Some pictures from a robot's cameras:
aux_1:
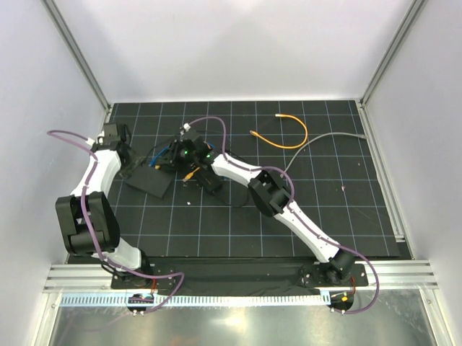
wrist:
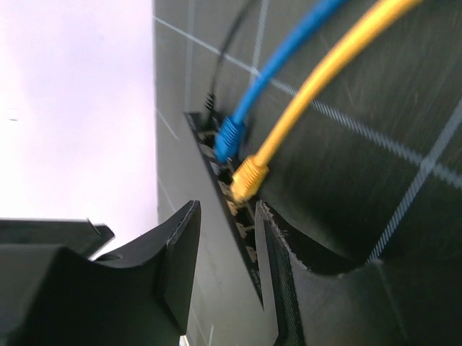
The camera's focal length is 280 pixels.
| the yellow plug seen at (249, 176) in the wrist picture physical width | 1.6 cm |
